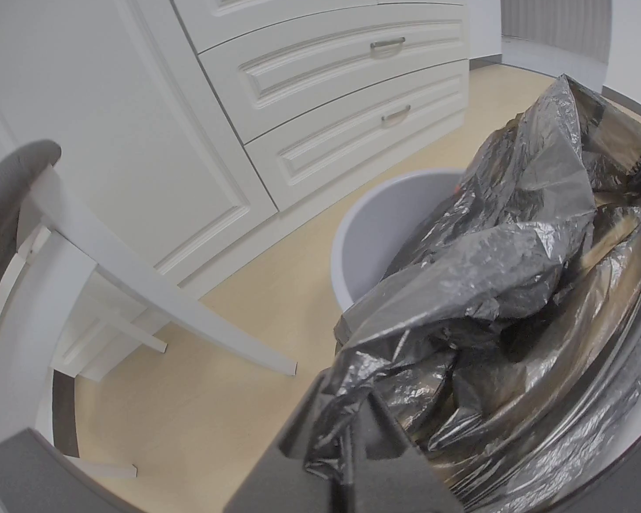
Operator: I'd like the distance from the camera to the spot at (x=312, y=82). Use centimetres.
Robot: About 38.5 centimetres.
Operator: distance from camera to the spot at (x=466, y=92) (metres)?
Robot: Roughly 0.599 metres.
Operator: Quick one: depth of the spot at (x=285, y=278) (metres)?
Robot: It's about 0.522 metres away.
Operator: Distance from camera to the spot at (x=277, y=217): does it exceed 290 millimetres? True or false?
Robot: true
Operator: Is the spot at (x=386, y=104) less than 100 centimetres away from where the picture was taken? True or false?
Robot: true
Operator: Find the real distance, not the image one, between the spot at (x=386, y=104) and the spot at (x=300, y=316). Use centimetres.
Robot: About 55.3 centimetres, straight-line.
